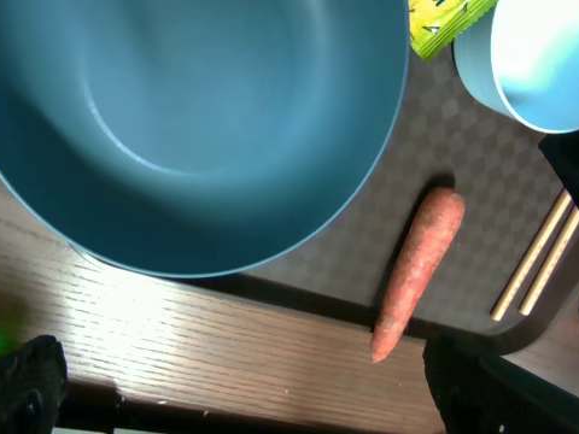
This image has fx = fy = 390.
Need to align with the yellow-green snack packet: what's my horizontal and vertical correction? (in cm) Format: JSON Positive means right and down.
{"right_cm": 10.4, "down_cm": -7.7}
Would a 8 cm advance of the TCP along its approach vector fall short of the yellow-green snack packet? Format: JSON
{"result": true}
